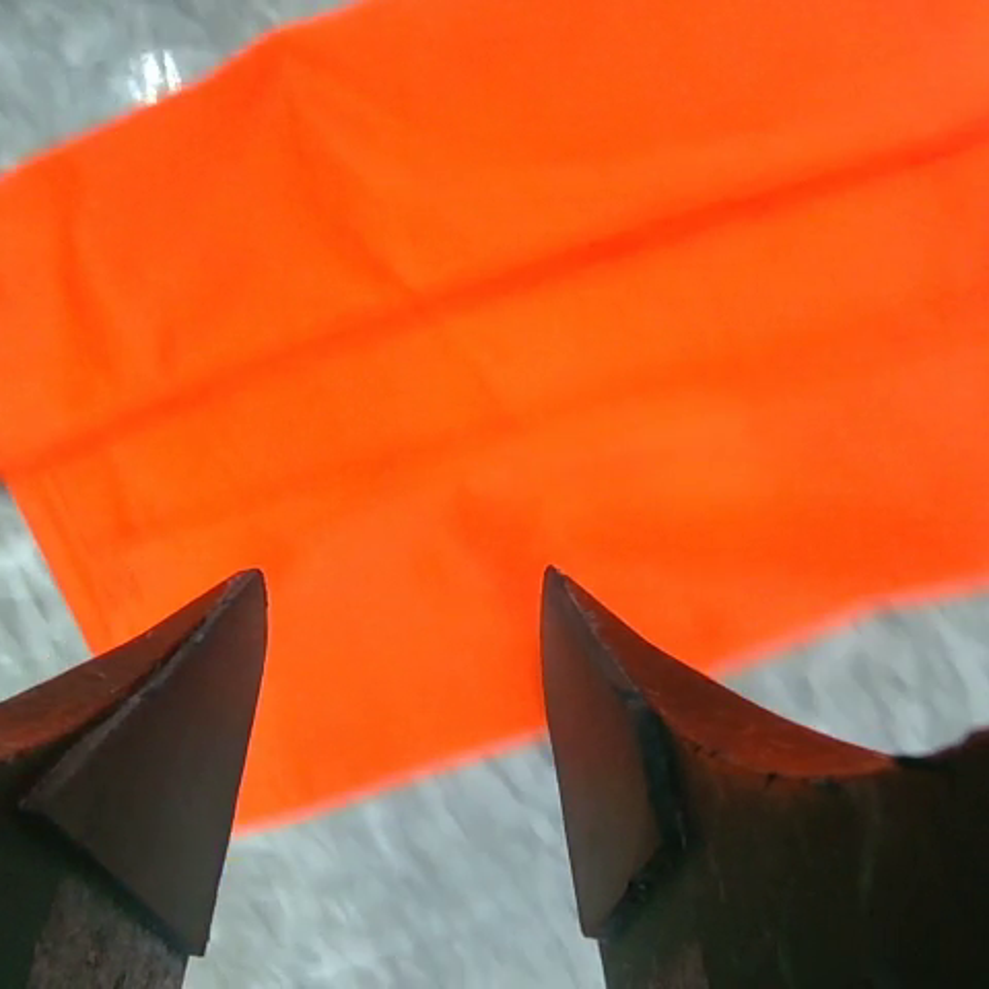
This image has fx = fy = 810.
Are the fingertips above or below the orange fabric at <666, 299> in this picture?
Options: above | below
below
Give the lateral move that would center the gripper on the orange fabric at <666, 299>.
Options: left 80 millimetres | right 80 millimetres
right 80 millimetres
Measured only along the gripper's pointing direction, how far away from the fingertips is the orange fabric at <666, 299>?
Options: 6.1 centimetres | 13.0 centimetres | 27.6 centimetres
13.0 centimetres
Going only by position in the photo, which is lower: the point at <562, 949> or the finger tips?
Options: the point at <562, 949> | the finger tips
the point at <562, 949>
